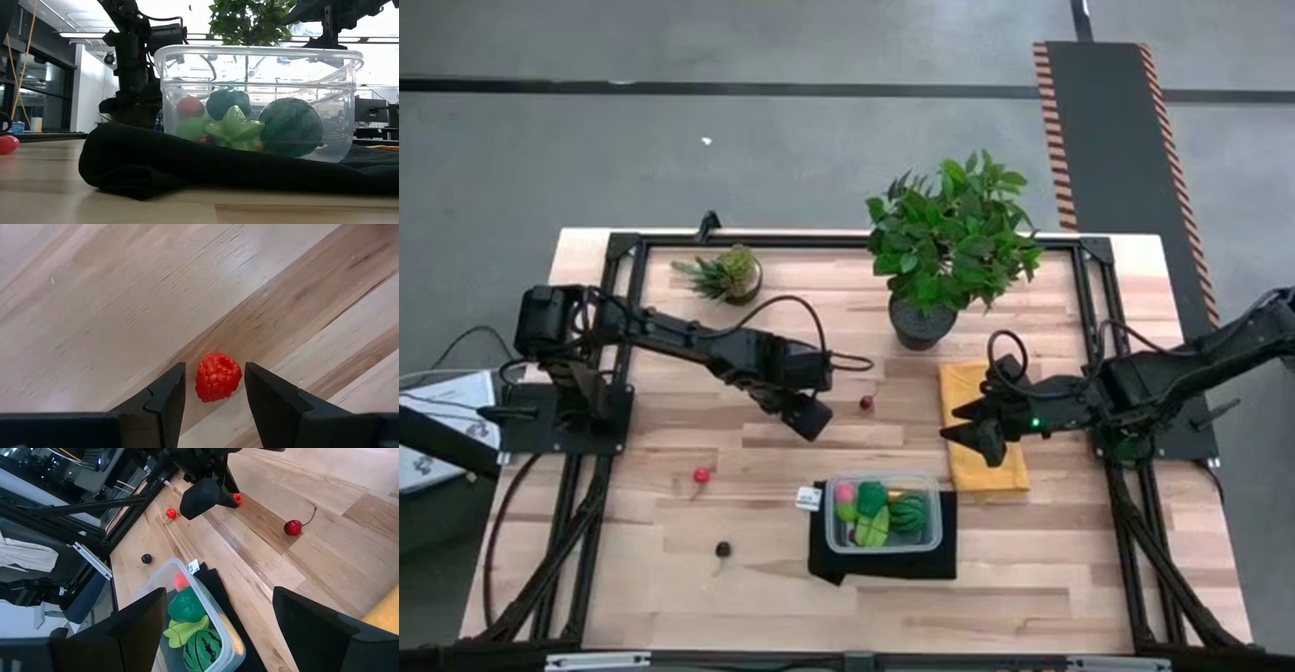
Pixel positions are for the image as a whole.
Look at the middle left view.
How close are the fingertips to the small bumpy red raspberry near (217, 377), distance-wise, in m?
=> 0.006 m
